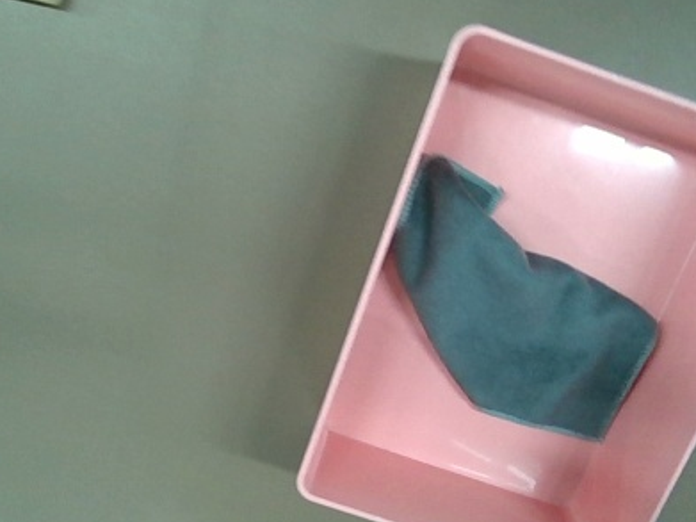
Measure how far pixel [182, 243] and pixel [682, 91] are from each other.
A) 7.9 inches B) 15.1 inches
B) 15.1 inches

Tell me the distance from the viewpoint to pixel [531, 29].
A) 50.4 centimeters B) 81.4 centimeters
A) 50.4 centimeters

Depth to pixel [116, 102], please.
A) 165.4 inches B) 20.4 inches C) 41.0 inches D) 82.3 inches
B) 20.4 inches

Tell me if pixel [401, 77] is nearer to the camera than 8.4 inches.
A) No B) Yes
A) No

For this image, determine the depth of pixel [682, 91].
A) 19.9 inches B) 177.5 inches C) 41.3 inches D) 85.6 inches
A) 19.9 inches

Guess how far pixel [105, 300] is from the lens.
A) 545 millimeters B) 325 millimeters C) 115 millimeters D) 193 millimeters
A) 545 millimeters

